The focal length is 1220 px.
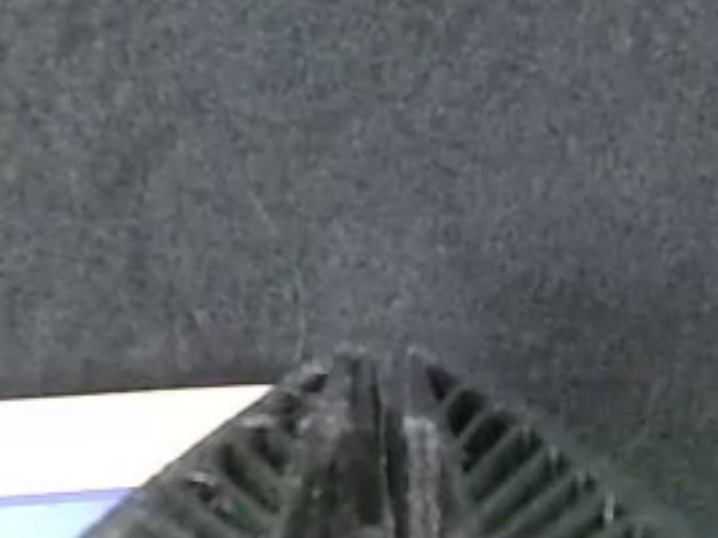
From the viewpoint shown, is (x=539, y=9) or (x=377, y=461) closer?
(x=377, y=461)

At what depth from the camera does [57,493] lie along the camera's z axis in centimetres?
14.8

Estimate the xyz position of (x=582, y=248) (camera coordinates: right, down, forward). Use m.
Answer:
(0.028, -0.003, 0.152)

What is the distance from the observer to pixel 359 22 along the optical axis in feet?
0.508

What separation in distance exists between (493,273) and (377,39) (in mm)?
33

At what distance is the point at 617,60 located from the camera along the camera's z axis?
0.153 metres

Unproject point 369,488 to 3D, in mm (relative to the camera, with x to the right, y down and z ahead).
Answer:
(1, 23, 130)

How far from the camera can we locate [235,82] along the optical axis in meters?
0.155

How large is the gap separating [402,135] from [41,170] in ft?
0.146

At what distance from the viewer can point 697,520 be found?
150 millimetres

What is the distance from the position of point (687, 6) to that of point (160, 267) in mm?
75

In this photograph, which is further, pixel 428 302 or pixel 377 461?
pixel 428 302

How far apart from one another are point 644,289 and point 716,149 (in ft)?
0.067

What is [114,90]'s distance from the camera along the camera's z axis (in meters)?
0.156

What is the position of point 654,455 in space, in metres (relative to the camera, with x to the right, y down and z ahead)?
(0.037, 0.023, 0.150)

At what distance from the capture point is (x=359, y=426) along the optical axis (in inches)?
4.94

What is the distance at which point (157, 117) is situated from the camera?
15.5 centimetres

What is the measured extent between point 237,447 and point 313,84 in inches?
2.22

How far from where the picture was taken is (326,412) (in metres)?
0.122
